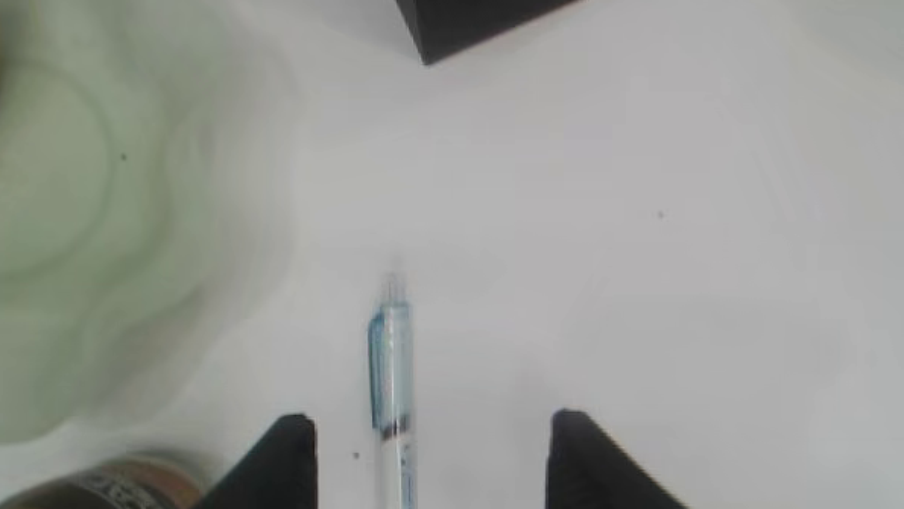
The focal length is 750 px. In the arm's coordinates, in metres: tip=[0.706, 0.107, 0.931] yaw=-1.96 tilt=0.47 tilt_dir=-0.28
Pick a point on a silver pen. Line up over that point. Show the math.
Silver pen: pixel (389, 333)
Spot straight below the gripper: (450, 395)
Error right in the image ≈ -0.022 m
Error up in the image ≈ 0.023 m
Image right, in the arm's axes = (cos(yaw), sin(yaw)) = (cos(-1.96), sin(-1.96)) = (-0.379, -0.925)
Image up, in the arm's axes = (-sin(yaw), cos(yaw)) = (0.925, -0.379)
Move = error right × image right + error up × image up = -0.022 × (-0.379, -0.925) + 0.023 × (0.925, -0.379) = (0.030, 0.012) m
Target = tip + move = (0.706, 0.107) + (0.030, 0.012) = (0.736, 0.119) m
Length of the move = √(0.030² + 0.012²) = 0.032 m
Lined up before moving (within 0.02 m)? 0.032 ≥ 0.02, so no
